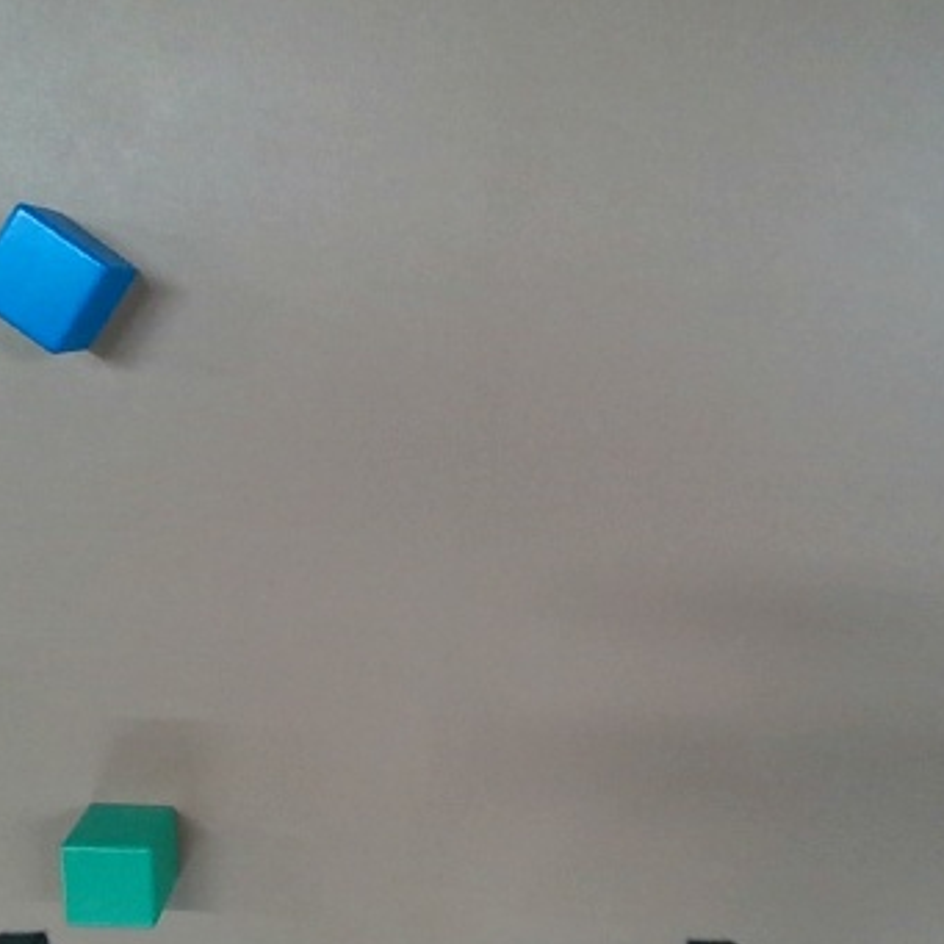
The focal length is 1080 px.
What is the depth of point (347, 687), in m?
0.594
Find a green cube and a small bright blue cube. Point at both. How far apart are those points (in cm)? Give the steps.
Green cube: at (120, 851), depth: about 57.1 cm
Small bright blue cube: at (51, 280), depth: about 48.8 cm
Gap in the image plane: about 28.2 cm
Depth gap = 57.1 - 48.8 = 8.3 cm
Straight-line distance = sqrt(gap in the image plane^2 + depth gap^2) = sqrt(28.2^2 + 8.3^2) = 29.4 cm
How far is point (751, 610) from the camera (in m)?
0.584
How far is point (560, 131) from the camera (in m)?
0.520
